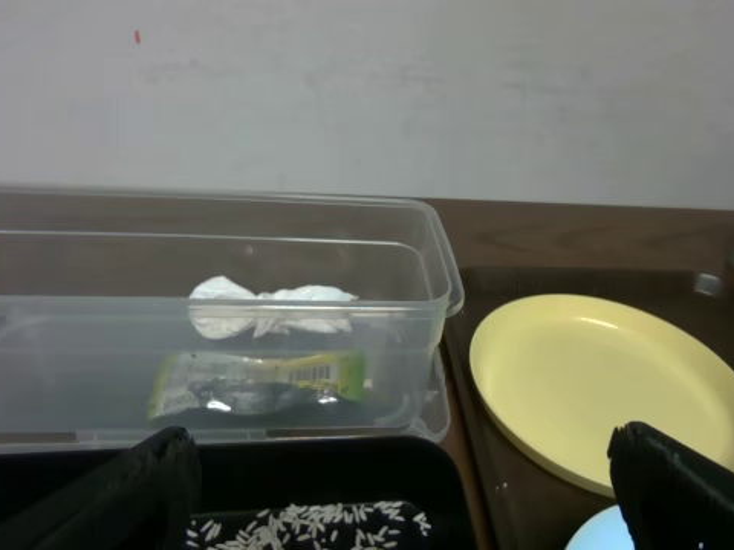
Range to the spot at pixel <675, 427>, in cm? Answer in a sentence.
Looking through the camera, the spot at pixel <675, 427> is about 30.4 centimetres away.
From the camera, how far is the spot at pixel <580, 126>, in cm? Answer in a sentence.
Seen from the camera, the spot at pixel <580, 126> lies at a depth of 57.1 centimetres.
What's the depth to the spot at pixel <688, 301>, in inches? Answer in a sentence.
The distance between the lens and the spot at pixel <688, 301> is 16.8 inches.
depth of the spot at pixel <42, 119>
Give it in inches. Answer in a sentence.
Along the camera's viewing axis, the spot at pixel <42, 119> is 22.4 inches out.
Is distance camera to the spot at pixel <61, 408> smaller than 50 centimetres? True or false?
true
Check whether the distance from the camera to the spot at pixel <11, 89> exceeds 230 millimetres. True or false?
true
